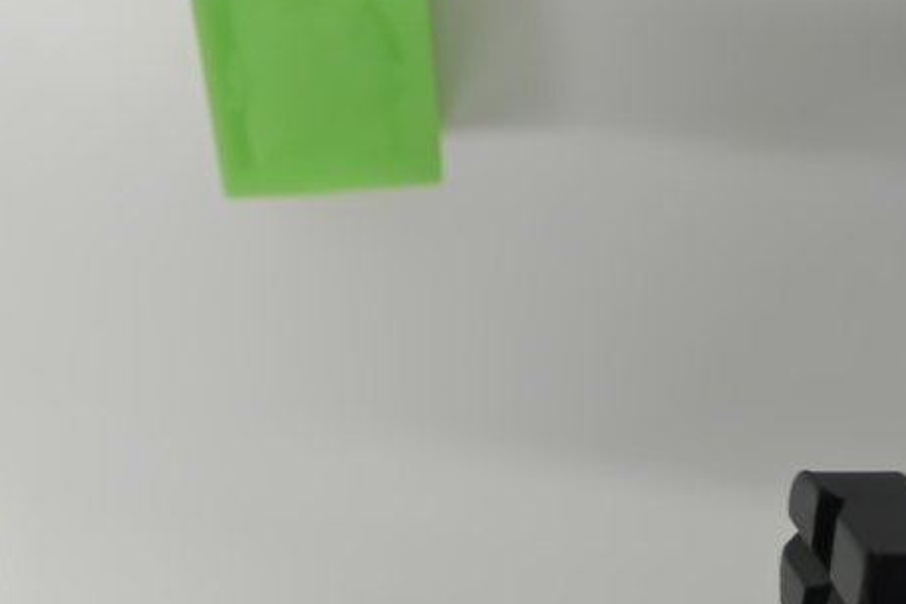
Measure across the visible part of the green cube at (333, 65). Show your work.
Actual size ≈ 5.1 cm
Edge pixels: (205, 77), (431, 57)
Apparent size = √((431 − 205)² + (77 − 57)²) = 227 px
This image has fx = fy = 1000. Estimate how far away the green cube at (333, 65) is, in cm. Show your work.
Depth = focal length × actual size ÷ apparent size = 1000 × 5.1 ÷ 227 = 22.5 cm
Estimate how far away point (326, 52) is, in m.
0.227
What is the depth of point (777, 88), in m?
0.282
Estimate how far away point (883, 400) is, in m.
0.311
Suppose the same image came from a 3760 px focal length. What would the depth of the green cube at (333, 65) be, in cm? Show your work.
Depth = focal length × actual size ÷ apparent size = 3760 × 5.1 ÷ 227 = 84.5 cm
